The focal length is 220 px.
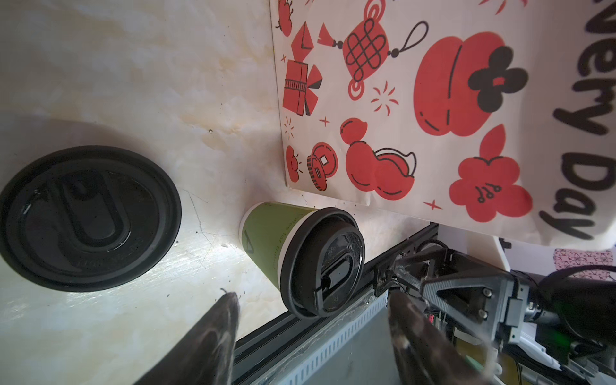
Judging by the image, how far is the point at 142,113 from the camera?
0.573 feet

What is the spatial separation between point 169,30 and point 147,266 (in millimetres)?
177

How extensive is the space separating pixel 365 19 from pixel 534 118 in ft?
0.393

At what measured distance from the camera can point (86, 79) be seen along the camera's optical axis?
0.151 metres

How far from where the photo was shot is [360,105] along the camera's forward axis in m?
0.174

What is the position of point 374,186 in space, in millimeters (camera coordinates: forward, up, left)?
(185, -3, -54)

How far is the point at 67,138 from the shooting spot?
0.149m

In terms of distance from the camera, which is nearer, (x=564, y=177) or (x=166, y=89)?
(x=564, y=177)

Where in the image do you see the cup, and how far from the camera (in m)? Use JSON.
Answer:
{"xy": [283, 246], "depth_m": 0.167}

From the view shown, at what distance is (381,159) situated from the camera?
6.86 inches

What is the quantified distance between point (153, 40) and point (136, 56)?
18 mm

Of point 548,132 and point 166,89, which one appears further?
point 166,89

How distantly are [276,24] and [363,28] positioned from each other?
0.118 metres

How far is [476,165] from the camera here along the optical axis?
13.4cm

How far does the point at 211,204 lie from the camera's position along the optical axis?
220 millimetres

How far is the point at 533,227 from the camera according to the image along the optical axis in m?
0.121

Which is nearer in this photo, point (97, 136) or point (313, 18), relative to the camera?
point (97, 136)

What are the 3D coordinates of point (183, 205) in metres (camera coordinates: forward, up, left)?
(0.203, -0.020, 0.121)
